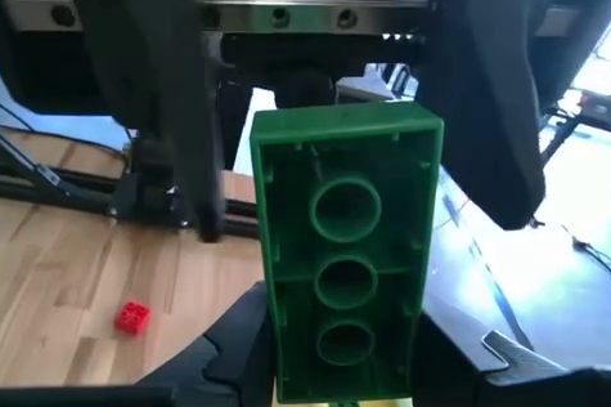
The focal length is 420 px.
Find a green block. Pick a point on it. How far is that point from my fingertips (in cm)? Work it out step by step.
Where the fingertips would meet: pixel (335, 298), depth ≈ 10.9 cm
Green block: pixel (345, 157), depth ≈ 8.0 cm
Forward = object depth − fingertip depth = 8.0 − 10.9 = -2.9 cm
Right of the fingertips ≈ -0.1 cm
Down from the fingertips ≈ -3.2 cm
Straight-line distance = √(forward² + right² + down²) = √((-2.9)² + (-0.1)² + (-3.2)²) = 4.3 cm
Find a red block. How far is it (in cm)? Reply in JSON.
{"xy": [134, 316], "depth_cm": 52.8}
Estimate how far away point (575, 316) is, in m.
2.313
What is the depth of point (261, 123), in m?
0.079
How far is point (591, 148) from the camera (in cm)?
441.6
